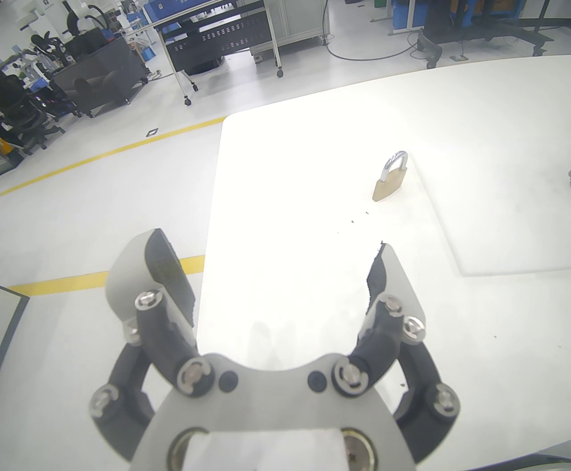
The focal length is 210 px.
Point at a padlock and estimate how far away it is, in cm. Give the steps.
Pixel: (389, 182)
Endpoints: (381, 199), (404, 151)
Apparent size = sqrt((404 - 381)^2 + (199 - 151)^2) = 53 px
Real size ≈ 6.3 cm
Distance from the camera = focal length * real size / apparent size = 210 * 6.3 / 53 = 25.0 cm
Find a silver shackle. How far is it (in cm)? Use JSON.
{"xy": [401, 154], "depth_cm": 24.8}
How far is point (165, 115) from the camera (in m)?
2.570
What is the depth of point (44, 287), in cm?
140.9
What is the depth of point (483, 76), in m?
0.389
